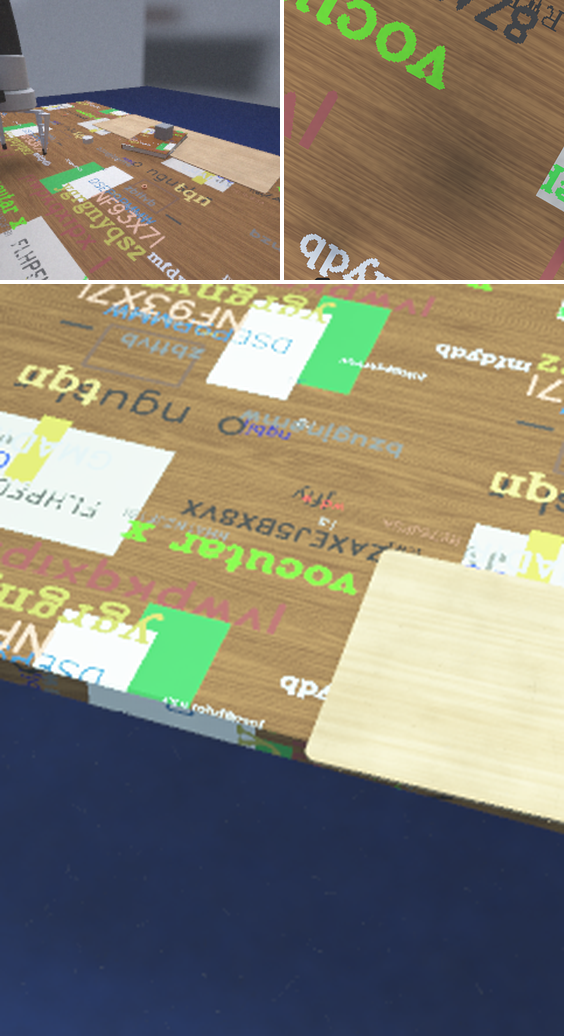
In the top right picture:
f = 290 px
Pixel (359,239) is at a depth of 14.2 cm.
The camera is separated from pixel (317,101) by 14.5 cm.
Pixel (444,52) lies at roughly 14.0 cm from the camera.
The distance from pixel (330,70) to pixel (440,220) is 8.9 cm.
